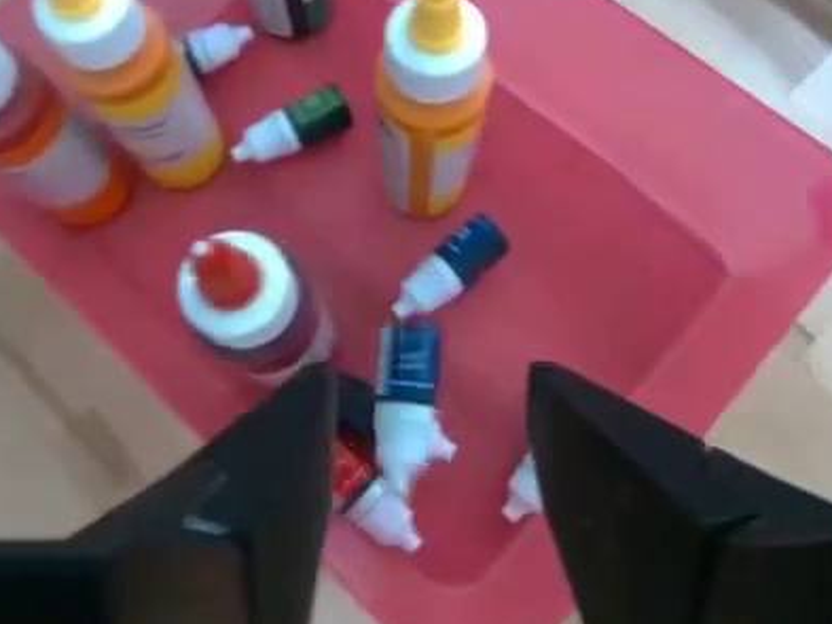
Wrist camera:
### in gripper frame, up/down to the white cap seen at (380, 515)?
9.6 centimetres down in the wrist view.

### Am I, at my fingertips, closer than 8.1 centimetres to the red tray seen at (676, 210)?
no

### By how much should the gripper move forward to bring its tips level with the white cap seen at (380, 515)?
Roughly 9.1 centimetres.

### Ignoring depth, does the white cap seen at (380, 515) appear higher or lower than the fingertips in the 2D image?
In the 2D image, the white cap seen at (380, 515) appears lower than the fingertips.

